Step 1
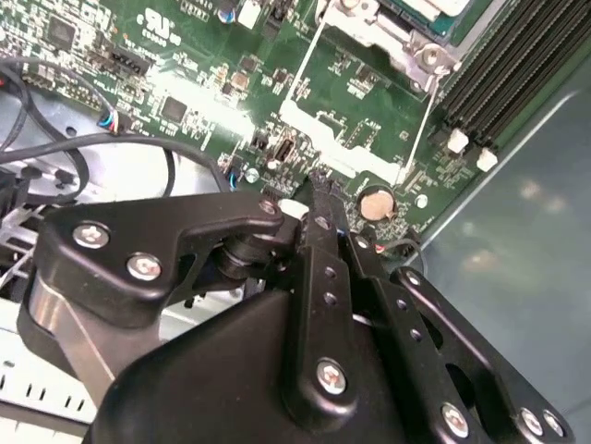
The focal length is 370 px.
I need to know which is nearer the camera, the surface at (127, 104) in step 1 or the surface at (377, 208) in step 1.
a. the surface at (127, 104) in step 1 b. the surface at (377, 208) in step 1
a
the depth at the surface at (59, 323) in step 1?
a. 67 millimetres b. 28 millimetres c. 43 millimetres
a
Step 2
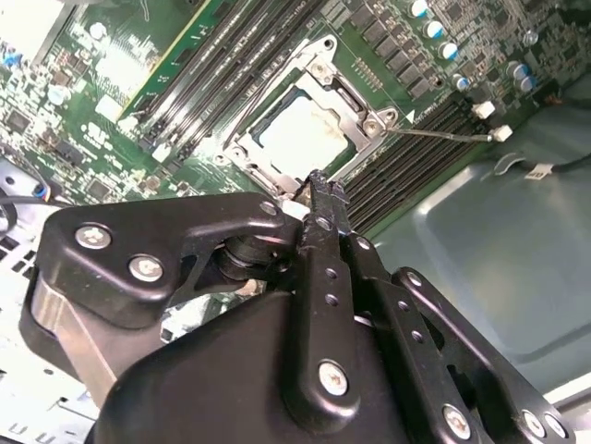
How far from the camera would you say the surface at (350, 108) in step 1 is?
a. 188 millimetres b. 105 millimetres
a
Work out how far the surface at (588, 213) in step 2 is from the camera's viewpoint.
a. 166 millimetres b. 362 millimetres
a
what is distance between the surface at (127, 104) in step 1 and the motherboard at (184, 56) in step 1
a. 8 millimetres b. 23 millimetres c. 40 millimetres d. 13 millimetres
c
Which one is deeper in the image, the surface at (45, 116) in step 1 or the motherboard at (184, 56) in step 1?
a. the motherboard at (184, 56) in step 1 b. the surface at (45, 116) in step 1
b
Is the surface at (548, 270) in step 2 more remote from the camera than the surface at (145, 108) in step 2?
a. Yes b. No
b
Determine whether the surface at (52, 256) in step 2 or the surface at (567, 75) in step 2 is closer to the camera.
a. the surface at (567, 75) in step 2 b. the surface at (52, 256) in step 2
b
